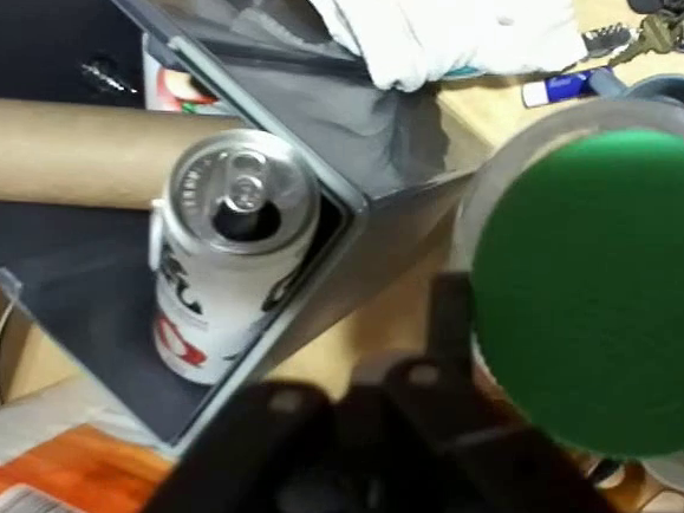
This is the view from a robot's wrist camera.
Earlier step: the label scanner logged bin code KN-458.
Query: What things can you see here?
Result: A drink can, a brown cardboard tube, a dark bin, a round green disc, a white cloth, keys, a small blue and white tube and a black gripper.
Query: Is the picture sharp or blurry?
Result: Somewhat blurry, especially the gripper
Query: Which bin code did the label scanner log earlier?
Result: The scanner logged bin code KN-458.
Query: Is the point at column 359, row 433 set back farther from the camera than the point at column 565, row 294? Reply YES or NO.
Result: NO
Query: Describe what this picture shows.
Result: A black gripper reaches over a cluttered wooden surface, with an opened can and a brown tube in a dark bin on the left and a round green-topped object on the right.
